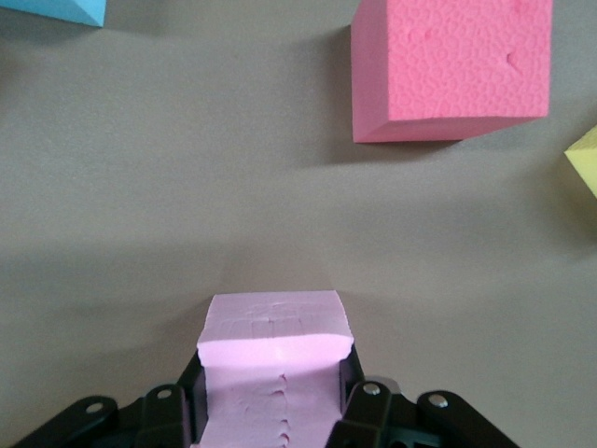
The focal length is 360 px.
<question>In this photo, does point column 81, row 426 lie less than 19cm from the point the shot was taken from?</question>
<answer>yes</answer>
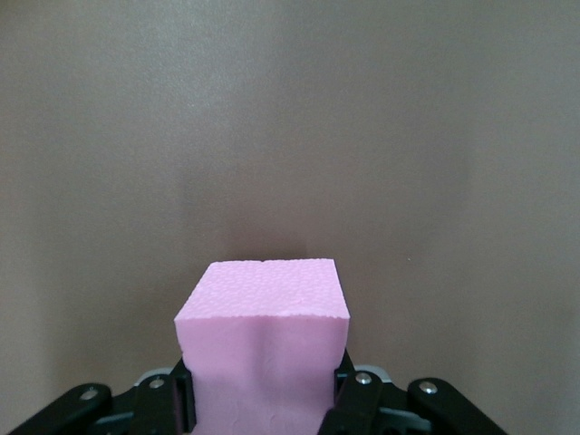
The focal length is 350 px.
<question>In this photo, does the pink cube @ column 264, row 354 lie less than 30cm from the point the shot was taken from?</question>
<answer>yes</answer>
